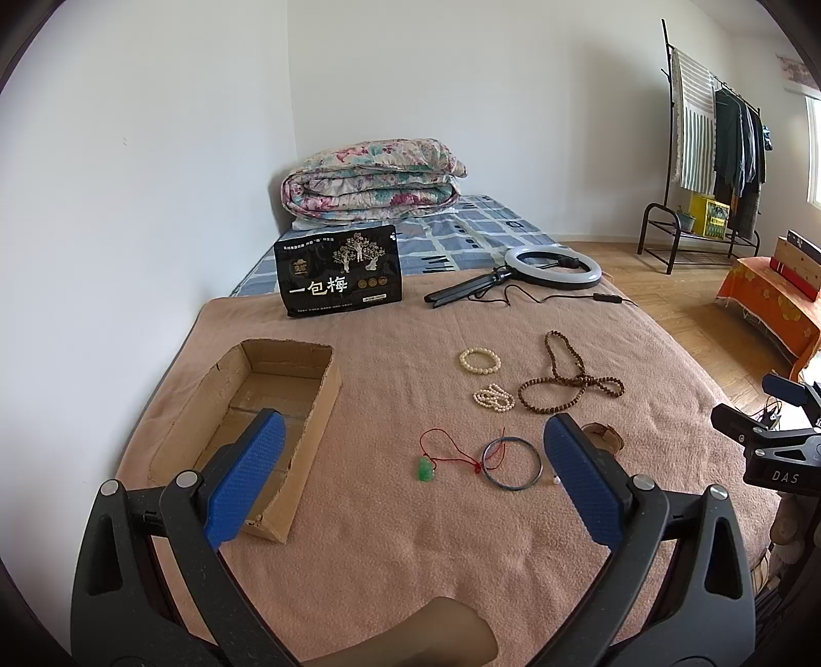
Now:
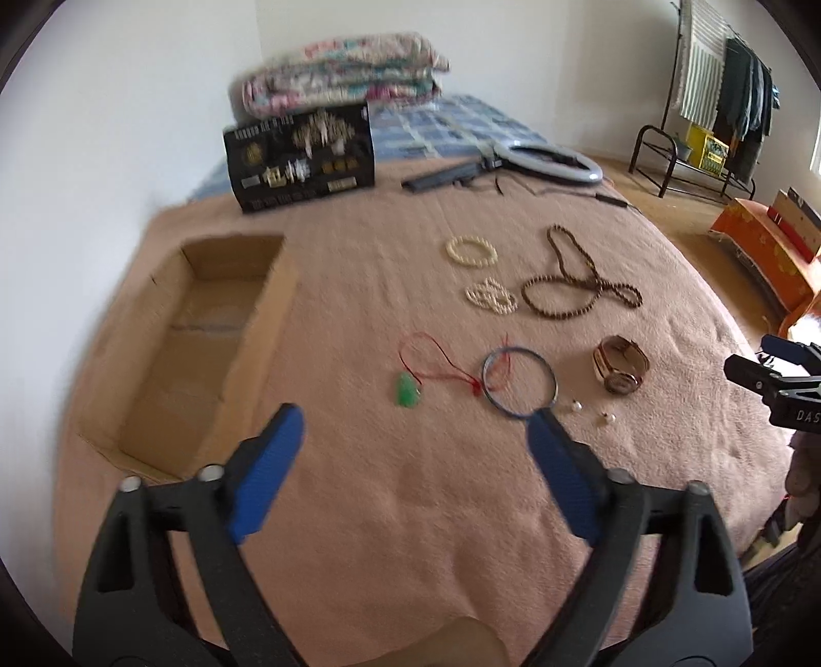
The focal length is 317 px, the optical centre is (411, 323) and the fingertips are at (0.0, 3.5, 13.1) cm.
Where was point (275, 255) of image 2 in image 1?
[326, 365]
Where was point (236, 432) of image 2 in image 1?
[296, 494]
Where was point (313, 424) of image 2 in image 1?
[353, 492]
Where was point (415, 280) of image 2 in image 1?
[434, 386]
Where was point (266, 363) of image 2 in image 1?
[317, 445]
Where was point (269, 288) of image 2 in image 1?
[322, 390]
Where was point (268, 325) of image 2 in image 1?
[320, 417]
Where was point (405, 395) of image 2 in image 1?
[423, 473]
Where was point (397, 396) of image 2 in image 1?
[417, 474]
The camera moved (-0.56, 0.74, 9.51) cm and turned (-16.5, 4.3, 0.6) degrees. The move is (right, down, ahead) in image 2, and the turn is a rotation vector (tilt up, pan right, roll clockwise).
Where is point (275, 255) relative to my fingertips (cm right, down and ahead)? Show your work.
Match in image 1: (326, 365)
Lens distortion: too large to triangulate
Depth ~ 31.7 cm
Right of the camera ~ -14.9 cm
Down from the camera ~ -7.4 cm
Offset = (right, down, depth) - fingertips = (-14.9, -7.4, 31.7) - (0.0, 3.5, 13.1) = (-14.9, -10.9, 18.6) cm
Between the fingers? no
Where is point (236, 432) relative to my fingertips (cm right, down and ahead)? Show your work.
Match in image 1: (296, 494)
Lens distortion: too large to triangulate
Depth ~ 20.0 cm
Right of the camera ~ -13.0 cm
Down from the camera ~ 8.1 cm
Offset = (right, down, depth) - fingertips = (-13.0, 8.1, 20.0) - (0.0, 3.5, 13.1) = (-13.0, 4.6, 6.9) cm
Between the fingers? no
